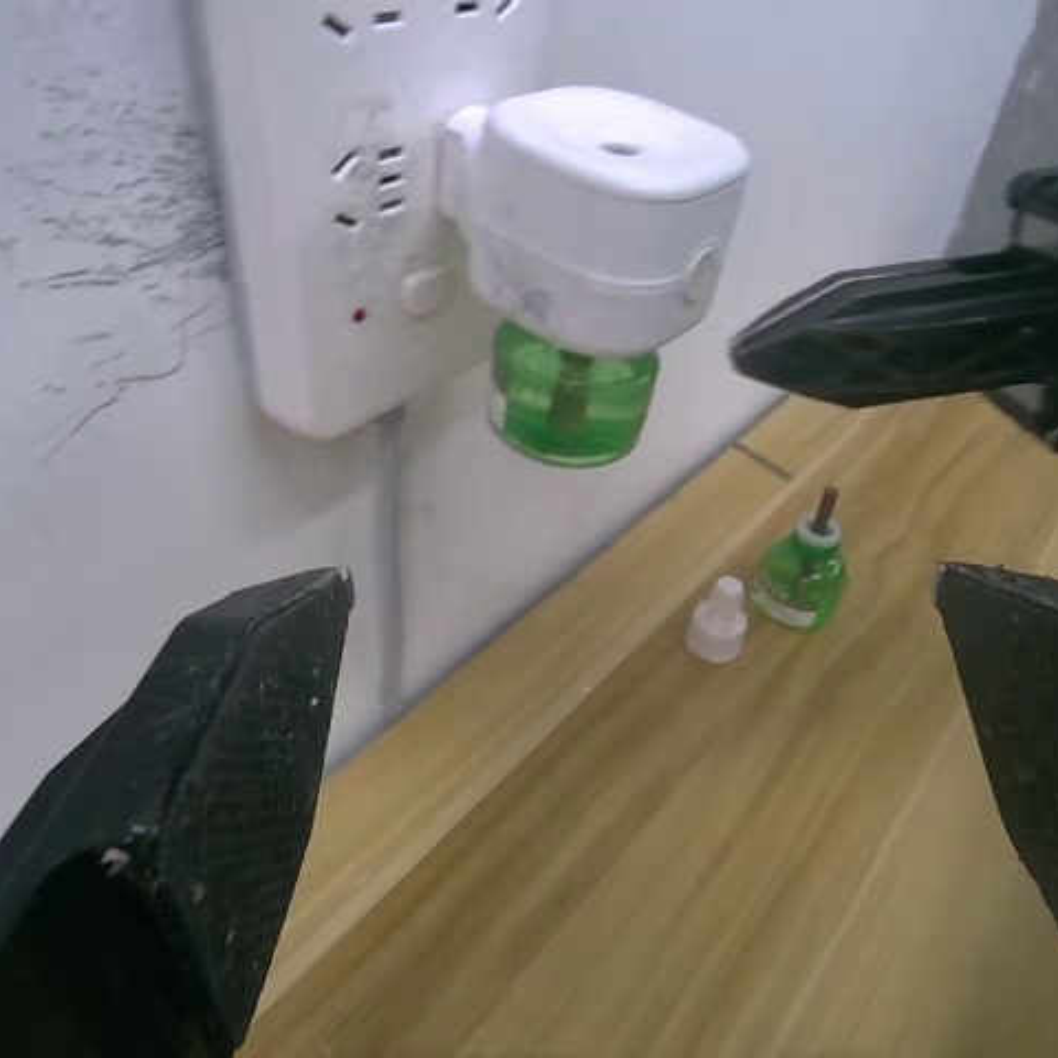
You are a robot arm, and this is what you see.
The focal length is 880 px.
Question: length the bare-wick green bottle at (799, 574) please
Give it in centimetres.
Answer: 7.3

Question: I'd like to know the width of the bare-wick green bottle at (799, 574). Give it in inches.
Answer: 1.5

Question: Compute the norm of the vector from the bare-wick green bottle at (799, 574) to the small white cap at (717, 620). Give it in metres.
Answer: 0.051

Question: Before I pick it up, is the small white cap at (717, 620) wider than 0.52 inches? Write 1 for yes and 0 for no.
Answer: 1

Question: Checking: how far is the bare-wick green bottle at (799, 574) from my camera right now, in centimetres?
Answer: 43.1

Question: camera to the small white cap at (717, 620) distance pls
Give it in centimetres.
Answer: 41.2

